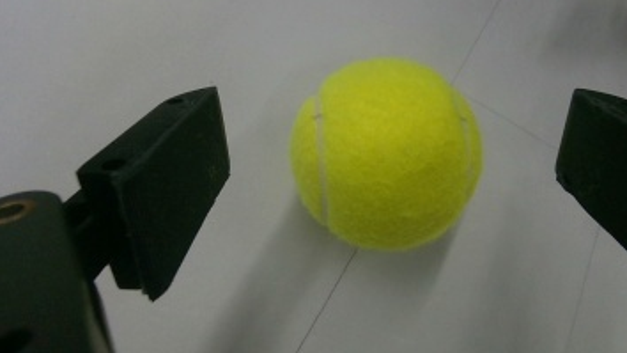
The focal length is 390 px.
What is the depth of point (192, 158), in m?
0.08
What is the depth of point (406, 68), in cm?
12.3
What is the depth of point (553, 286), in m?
0.16
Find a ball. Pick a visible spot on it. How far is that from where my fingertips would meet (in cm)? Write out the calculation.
Where the fingertips would meet: at (385, 123), depth ~ 10.8 cm
Ball: at (388, 155), depth ~ 10.7 cm
Forward = object depth - fingertip depth = 10.7 - 10.8 = -0.1 cm
Right of the fingertips ~ 0.1 cm
Down from the fingertips ~ 0.9 cm
Total distance = sqrt(forward**2 + right**2 + down**2) = sqrt((-0.1)**2 + 0.1**2 + 0.9**2) = 0.9 cm
